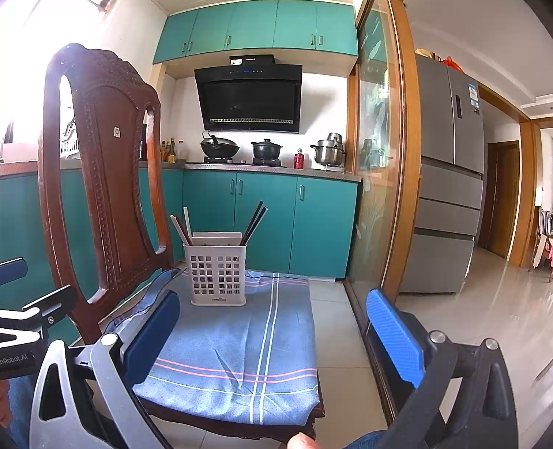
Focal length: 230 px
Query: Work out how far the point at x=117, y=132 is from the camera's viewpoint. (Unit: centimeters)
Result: 37.6
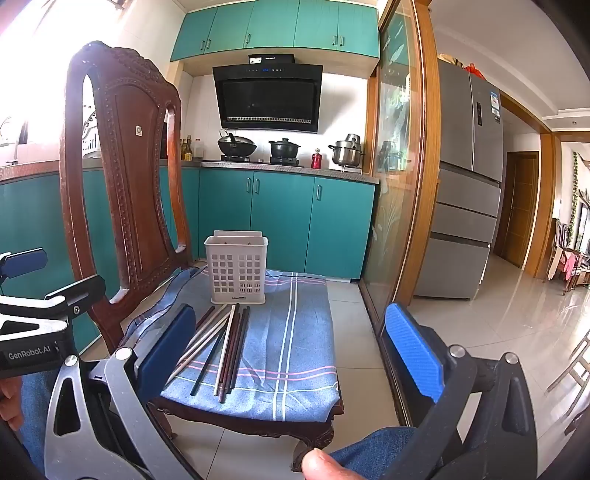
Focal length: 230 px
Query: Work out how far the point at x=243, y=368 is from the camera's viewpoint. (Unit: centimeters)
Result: 34.2
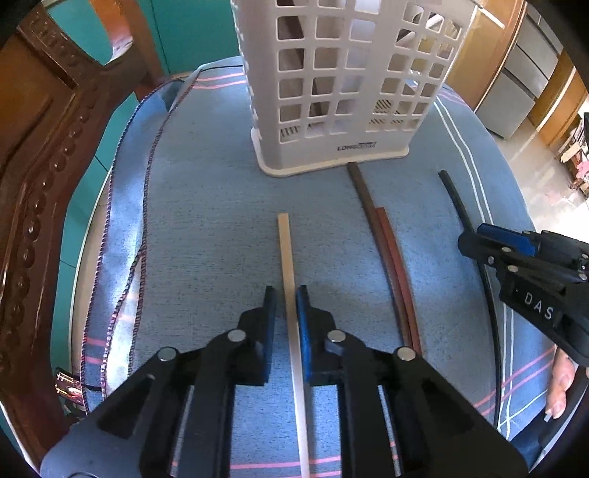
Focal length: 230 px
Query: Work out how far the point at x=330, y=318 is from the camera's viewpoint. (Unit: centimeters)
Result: 8.8
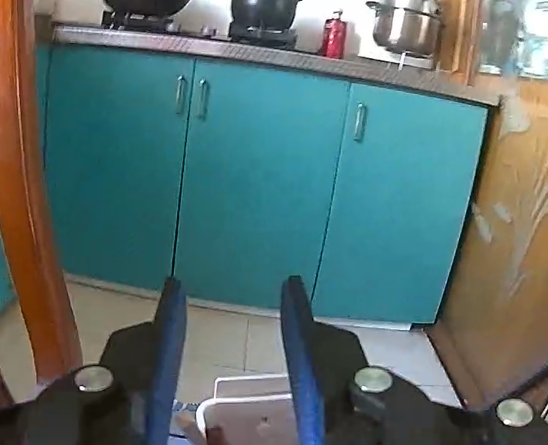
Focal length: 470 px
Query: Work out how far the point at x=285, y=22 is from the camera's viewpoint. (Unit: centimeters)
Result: 139.9
